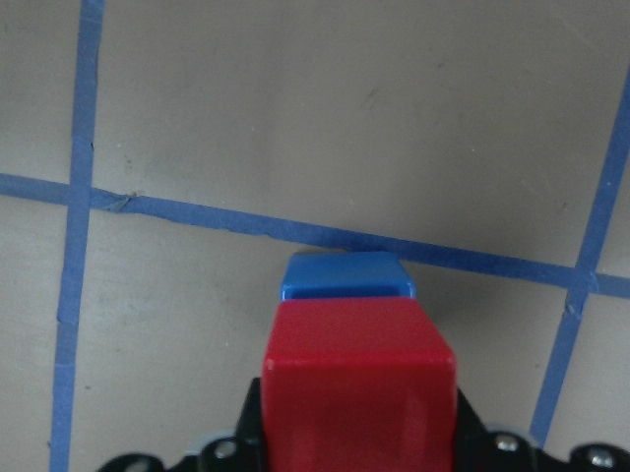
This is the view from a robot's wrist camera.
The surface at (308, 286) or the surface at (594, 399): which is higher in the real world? surface at (308, 286)
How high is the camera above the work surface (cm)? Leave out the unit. 20.8
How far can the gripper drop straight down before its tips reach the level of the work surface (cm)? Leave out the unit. 6.1
